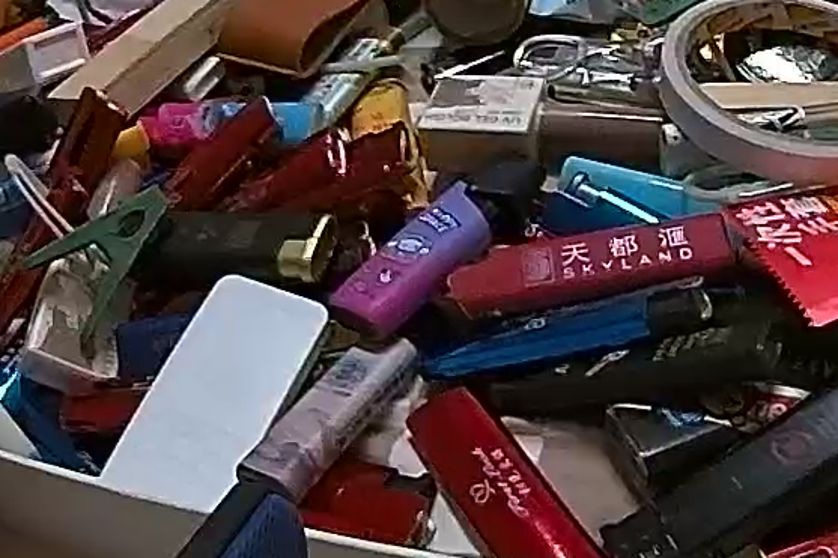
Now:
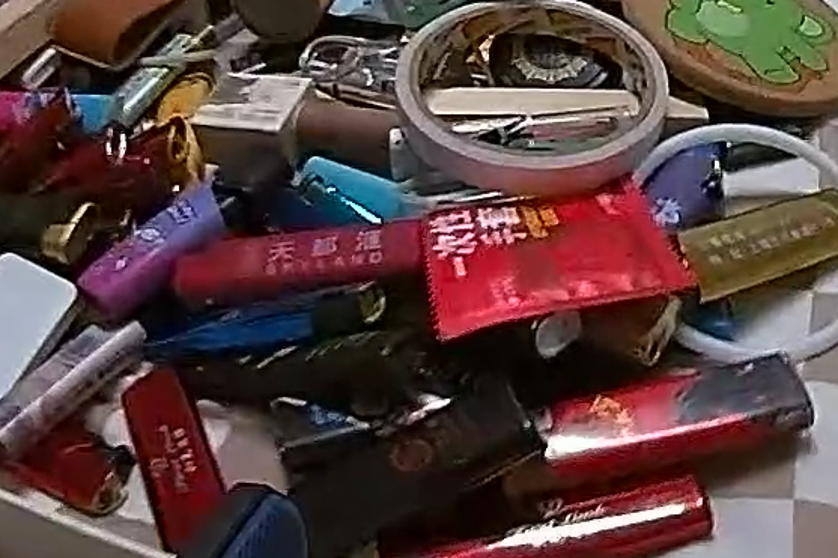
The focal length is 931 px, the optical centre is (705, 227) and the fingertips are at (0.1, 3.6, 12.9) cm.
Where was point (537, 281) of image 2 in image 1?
out of view
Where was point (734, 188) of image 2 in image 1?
out of view
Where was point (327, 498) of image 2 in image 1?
[701, 499]
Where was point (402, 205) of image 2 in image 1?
[688, 200]
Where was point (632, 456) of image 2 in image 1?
out of view
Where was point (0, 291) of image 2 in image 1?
[230, 318]
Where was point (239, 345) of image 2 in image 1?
[557, 354]
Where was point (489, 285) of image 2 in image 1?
out of view
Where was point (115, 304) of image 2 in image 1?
[383, 322]
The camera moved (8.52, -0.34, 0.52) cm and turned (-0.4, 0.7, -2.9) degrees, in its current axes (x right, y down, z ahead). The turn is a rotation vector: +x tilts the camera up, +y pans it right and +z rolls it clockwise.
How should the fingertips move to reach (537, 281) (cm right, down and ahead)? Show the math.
Same point in image 1: out of view, so can't triangulate
Depth by eye ≈ 23.1 cm
Right of the camera = (x − centre x) × depth ÷ focal length = (537 − 705) × 23.1 ÷ 931 = -4.2 cm
Down from the camera = (y − centre y) × depth ÷ focal length = (281 − 227) × 23.1 ÷ 931 = 1.3 cm
Offset = (right, down, depth) − fingertips = (-4.2, 1.3, 23.1) − (0.1, 3.6, 12.9) = (-4.3, -2.3, 10.2) cm
Would the fingertips close on that exact spot? no
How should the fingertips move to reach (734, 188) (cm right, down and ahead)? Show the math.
Same point in image 1: out of view, so can't triangulate
Depth by eye ≈ 30.7 cm
Right of the camera = (x − centre x) × depth ÷ focal length = (734 − 705) × 30.7 ÷ 931 = 1.0 cm
Down from the camera = (y − centre y) × depth ÷ focal length = (188 − 227) × 30.7 ÷ 931 = -1.3 cm
Offset = (right, down, depth) − fingertips = (1.0, -1.3, 30.7) − (0.1, 3.6, 12.9) = (0.9, -4.9, 17.8) cm
Would the fingertips close on that exact spot? no
